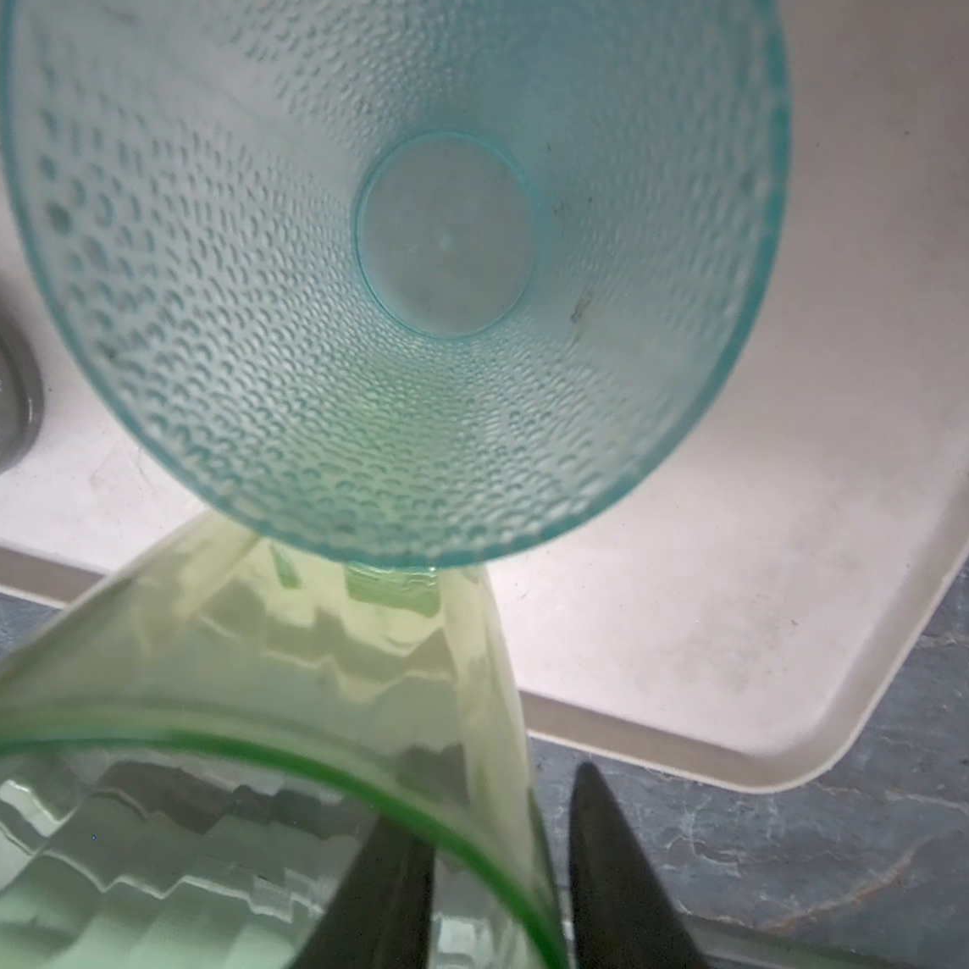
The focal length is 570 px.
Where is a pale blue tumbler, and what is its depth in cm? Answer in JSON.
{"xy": [399, 194], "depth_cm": 16.3}
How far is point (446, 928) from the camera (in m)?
0.09
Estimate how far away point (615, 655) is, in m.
0.21
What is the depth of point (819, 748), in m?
0.22
